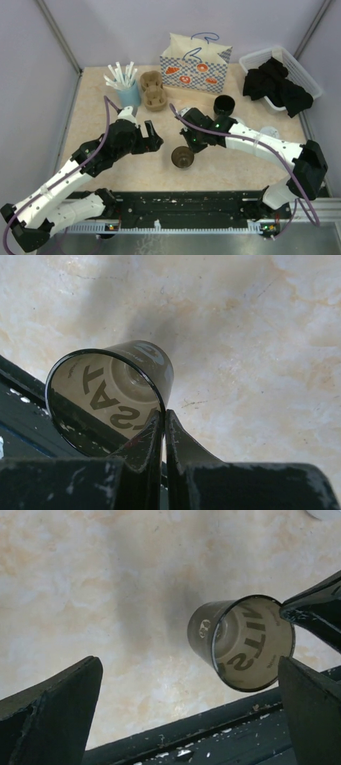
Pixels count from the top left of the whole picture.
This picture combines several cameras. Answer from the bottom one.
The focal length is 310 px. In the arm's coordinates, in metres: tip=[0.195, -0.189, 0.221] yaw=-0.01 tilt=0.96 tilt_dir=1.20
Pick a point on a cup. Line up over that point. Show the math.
Cup: pixel (242, 641)
Going straight down, the gripper lands at: (101, 642)
Gap right in the image ≈ 0.136 m
Gap up in the image ≈ 0.003 m
Image right, in the arm's axes = (cos(yaw), sin(yaw)) = (cos(-0.01), sin(-0.01)) = (1.000, -0.010)
Image up, in the arm's axes = (-sin(yaw), cos(yaw)) = (0.010, 1.000)
Move = gap right · image right + gap up · image up = 0.136 · (1.000, -0.010) + 0.003 · (0.010, 1.000) = (0.136, 0.002) m
Goal = tip + move = (0.195, -0.189) + (0.136, 0.002) = (0.331, -0.187) m
Distance to move = √(0.136² + 0.002²) = 0.136 m
Lined up before the move (within 0.02 m)? 0.136 ≥ 0.02, so no
